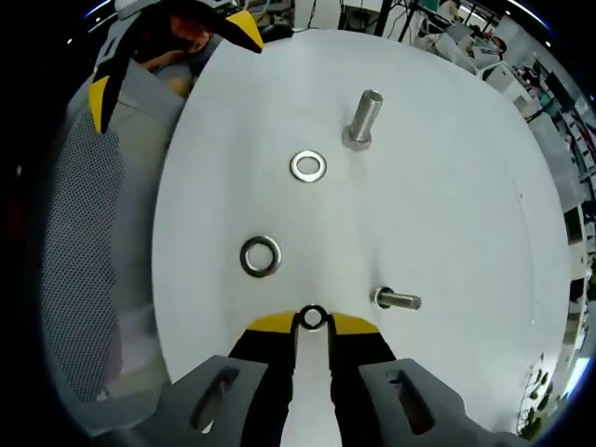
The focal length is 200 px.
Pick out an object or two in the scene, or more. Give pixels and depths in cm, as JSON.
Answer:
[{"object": "large bolt", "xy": [362, 119], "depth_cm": 15.8}, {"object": "small washer", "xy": [314, 318], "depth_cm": 13.2}]

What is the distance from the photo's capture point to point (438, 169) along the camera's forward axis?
0.194 m

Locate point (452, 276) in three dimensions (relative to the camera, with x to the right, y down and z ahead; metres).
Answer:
(0.156, 0.051, 0.163)

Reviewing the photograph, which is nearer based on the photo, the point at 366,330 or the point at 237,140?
the point at 366,330

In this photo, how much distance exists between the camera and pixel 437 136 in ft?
0.688

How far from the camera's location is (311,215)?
0.570 feet

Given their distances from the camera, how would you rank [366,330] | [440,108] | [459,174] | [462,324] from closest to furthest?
[366,330] < [462,324] < [459,174] < [440,108]

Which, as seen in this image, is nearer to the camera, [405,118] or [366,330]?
[366,330]

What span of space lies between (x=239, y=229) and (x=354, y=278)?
10.8 cm

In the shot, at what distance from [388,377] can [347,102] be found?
0.885 feet

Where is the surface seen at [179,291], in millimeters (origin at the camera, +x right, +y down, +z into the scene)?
(-118, 60, 152)

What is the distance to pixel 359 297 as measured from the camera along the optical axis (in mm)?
157

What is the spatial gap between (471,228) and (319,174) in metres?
0.195

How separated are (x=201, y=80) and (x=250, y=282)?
33.0cm

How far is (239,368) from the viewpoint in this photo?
0.170 feet

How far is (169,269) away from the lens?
0.157 metres

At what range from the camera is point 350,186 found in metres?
0.182

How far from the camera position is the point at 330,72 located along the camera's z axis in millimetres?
234
